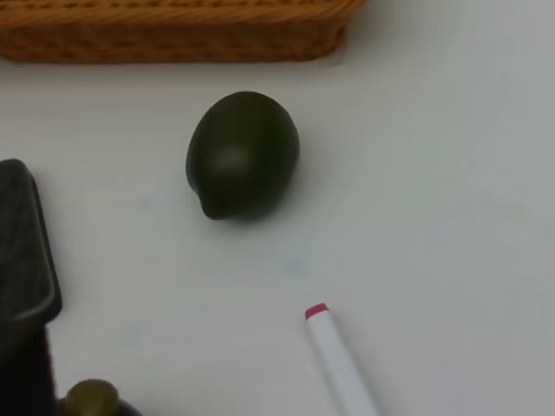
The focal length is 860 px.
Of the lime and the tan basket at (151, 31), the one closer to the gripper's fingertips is the lime.
